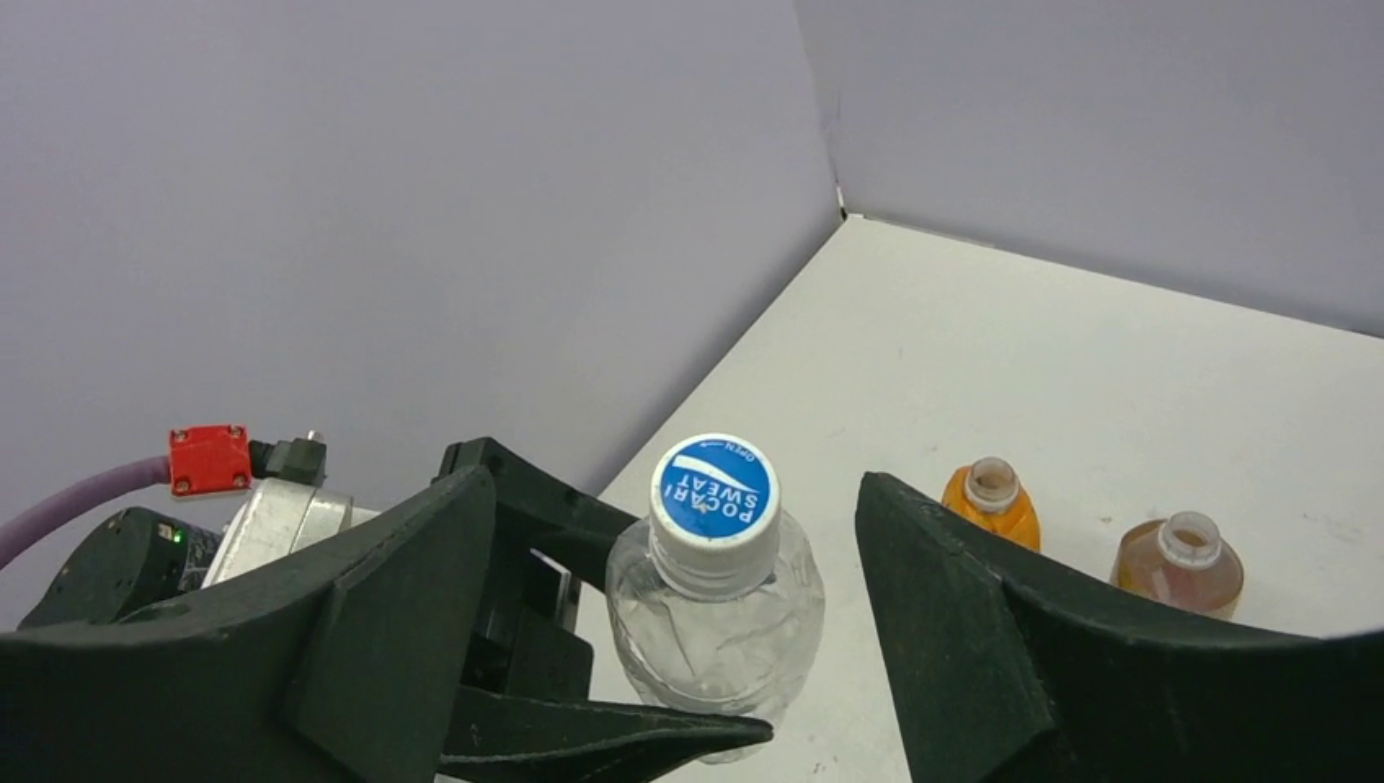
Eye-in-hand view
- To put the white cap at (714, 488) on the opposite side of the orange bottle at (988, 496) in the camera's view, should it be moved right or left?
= right
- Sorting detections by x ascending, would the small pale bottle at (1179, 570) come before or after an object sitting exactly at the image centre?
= after
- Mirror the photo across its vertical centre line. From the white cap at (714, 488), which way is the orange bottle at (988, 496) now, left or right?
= left
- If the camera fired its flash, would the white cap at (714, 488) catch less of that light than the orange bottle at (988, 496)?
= no
